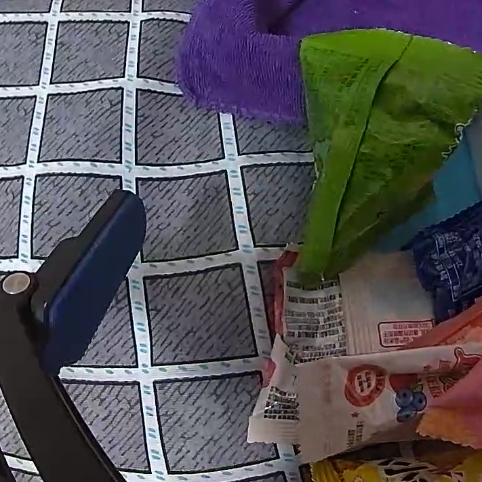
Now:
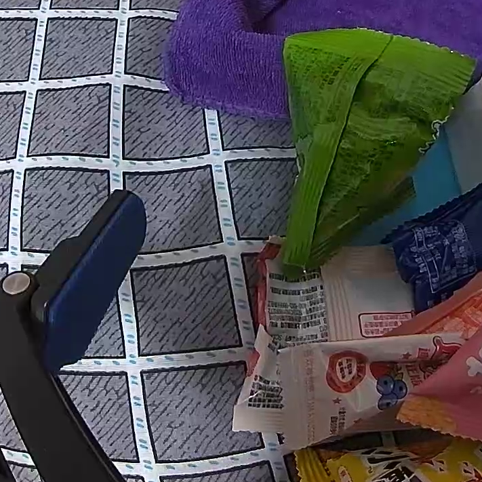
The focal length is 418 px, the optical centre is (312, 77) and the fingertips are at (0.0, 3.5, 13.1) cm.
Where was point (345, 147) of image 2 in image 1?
[365, 152]
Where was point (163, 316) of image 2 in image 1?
[176, 325]
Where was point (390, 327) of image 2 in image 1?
[410, 336]
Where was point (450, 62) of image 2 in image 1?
[472, 63]
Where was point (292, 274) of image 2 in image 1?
[309, 282]
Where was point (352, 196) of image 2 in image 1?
[372, 202]
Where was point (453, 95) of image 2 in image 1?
[475, 96]
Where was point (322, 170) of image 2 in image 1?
[341, 175]
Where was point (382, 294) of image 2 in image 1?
[402, 302]
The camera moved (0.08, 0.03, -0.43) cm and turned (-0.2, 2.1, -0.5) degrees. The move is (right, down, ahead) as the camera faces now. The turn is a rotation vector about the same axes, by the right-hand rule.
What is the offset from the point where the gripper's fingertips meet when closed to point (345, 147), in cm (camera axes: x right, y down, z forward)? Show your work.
Match in image 1: (365, 152)
Lens distortion: small
With the camera's turn undone = (365, 152) rotated by (0.2, -2.1, 0.5) degrees = (349, 151)
Parallax in x = 349 - 345 = 4 px, too small to triangulate
Estimated depth ≈ 12.7 cm
Right of the camera = (x - centre x) × depth / focal length = (345 - 312) × 12.7 / 418 = 1.0 cm
Down from the camera = (y - centre y) × depth / focal length = (147 - 77) × 12.7 / 418 = 2.1 cm
From the fingertips = (right, down, depth) - fingertips = (1.0, 2.1, 12.7) - (0.0, 3.5, 13.1) = (1.0, -1.4, -0.4) cm
If I closed now, would that point be between the fingertips? maybe
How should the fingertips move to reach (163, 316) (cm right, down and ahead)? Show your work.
Match in image 1: (176, 325)
Lens distortion: too large to triangulate
Estimated depth ≈ 12.1 cm
Right of the camera ≈ -5.2 cm
Down from the camera ≈ 8.3 cm
From the fingertips = (right, down, depth) - fingertips = (-5.2, 8.3, 12.1) - (0.0, 3.5, 13.1) = (-5.2, 4.8, -1.0) cm
If I closed now, would that point be between the fingertips? no
